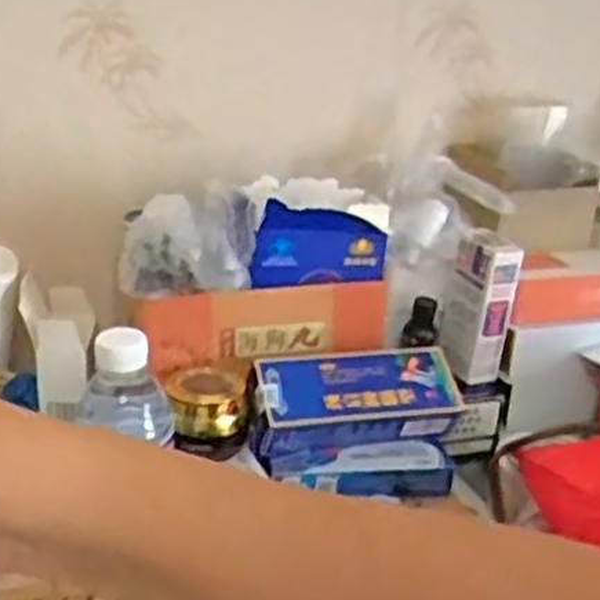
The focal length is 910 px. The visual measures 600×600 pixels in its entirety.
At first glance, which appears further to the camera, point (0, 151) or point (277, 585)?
point (0, 151)

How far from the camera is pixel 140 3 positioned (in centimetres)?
76.1

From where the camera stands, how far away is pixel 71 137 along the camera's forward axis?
0.754 m

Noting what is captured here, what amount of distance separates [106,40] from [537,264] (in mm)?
409

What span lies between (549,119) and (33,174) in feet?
1.503

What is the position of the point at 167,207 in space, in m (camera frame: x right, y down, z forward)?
(-0.095, -0.066, 0.655)

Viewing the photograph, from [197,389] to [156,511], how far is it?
0.388m

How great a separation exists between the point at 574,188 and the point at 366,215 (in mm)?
207

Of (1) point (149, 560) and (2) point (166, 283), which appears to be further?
(2) point (166, 283)

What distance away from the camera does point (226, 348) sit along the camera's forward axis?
71.4 centimetres

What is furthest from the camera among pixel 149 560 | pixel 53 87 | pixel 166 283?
pixel 53 87

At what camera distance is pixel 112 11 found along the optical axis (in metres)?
0.719

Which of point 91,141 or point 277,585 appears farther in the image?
point 91,141

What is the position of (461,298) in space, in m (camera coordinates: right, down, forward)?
(0.139, -0.001, 0.793)

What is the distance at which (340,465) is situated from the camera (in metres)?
0.674

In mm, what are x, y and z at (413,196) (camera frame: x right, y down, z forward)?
(98, -89, 798)

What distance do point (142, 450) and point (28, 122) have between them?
1.717ft

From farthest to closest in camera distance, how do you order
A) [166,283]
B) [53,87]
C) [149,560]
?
[53,87] → [166,283] → [149,560]

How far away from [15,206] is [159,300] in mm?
183

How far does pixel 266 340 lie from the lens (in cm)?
72.4

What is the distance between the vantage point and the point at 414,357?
71.3cm

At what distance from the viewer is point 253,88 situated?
0.813m

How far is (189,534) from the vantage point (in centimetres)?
28.1
